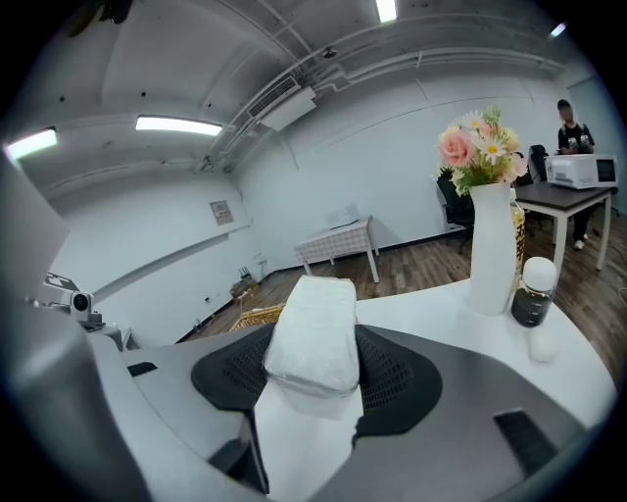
Q1. Give the pixel coordinates of the white tissue pack.
A1. [312, 333]

